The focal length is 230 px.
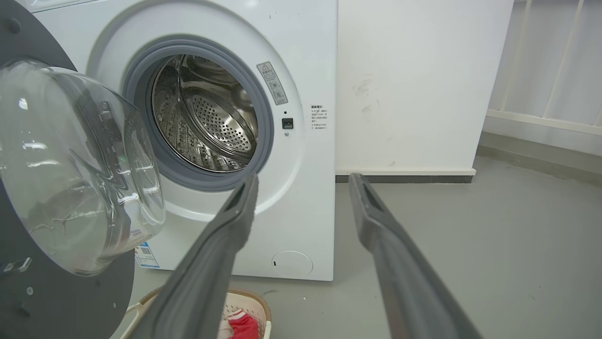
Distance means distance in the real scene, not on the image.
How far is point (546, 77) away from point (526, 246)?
1.042 m

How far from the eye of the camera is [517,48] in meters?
1.183

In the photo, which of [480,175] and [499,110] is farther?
[499,110]

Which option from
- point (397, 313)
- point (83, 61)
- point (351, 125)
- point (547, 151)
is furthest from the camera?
point (547, 151)

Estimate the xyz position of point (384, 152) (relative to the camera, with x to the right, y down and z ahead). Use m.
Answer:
(0.396, -0.061, 1.079)

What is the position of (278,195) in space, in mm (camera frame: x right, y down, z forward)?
(-47, 69, 540)

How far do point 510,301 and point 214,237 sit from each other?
847 mm

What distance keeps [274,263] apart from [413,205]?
65.3 centimetres

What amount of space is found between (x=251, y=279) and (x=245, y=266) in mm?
61

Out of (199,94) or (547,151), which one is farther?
(547,151)

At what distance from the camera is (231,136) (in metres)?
0.900

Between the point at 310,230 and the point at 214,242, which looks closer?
the point at 214,242

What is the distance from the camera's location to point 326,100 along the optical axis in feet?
1.401

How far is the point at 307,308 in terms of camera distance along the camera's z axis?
61.4 centimetres

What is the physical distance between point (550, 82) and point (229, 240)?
183.3cm

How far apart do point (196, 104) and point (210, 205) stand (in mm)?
440

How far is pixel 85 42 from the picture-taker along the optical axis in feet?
1.429

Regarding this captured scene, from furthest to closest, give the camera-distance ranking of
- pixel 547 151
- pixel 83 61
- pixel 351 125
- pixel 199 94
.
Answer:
1. pixel 547 151
2. pixel 351 125
3. pixel 199 94
4. pixel 83 61

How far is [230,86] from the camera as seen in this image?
2.687 feet

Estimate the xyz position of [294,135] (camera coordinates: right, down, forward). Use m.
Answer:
(-0.009, -0.063, 0.483)

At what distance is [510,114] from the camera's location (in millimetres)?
1306

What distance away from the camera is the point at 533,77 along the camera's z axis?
3.989 ft

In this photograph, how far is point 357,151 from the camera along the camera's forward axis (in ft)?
3.583
